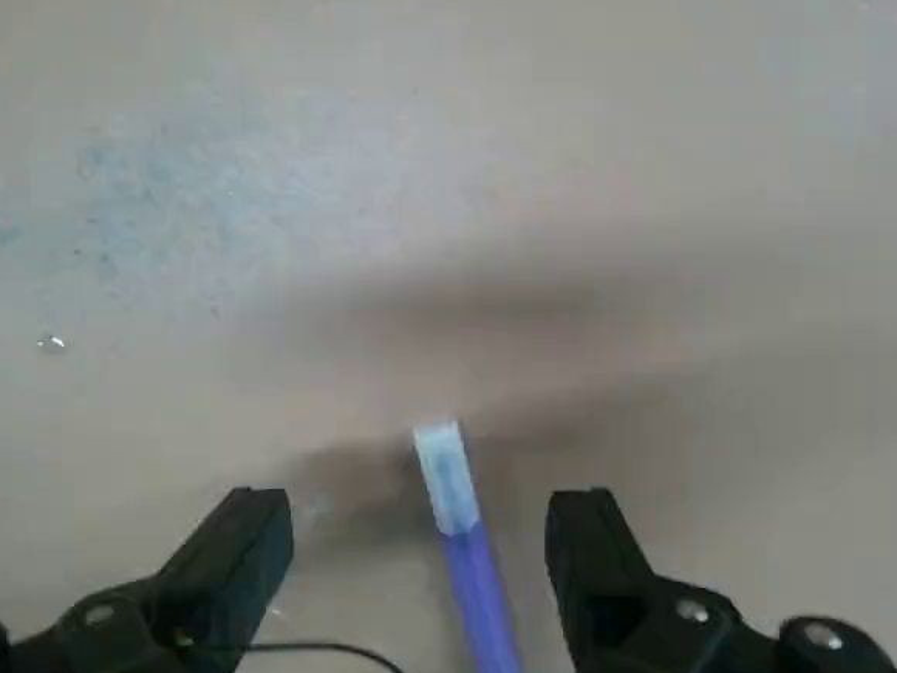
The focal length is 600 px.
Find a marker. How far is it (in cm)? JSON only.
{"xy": [470, 565], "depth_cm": 20.8}
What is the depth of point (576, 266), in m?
0.20
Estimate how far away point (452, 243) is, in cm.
19.8
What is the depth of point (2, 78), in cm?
18.7
